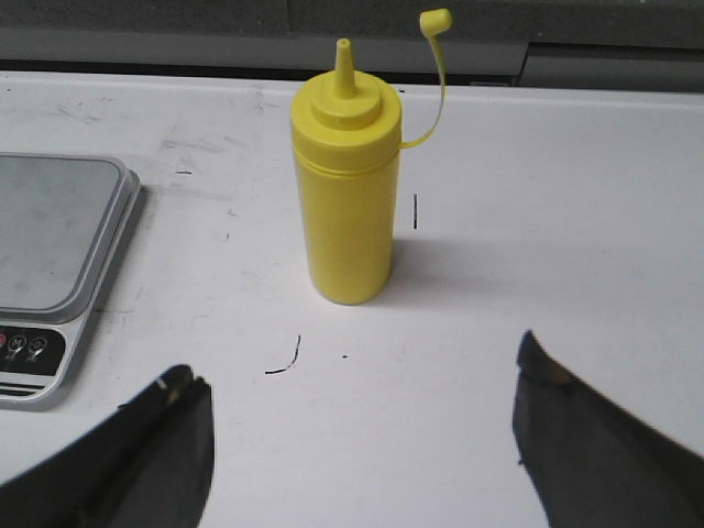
Give me the range from the camera to the spot at pixel (266, 253). No need to be exact.

43cm

For this image, determine the depth of the spot at pixel (572, 497). No need to be exact.

9cm

From the camera's point of view, which is nearer: the spot at pixel (378, 196) or the spot at pixel (242, 303)?

the spot at pixel (378, 196)

What's the depth to the spot at pixel (94, 350)? No need to be exact.

39cm

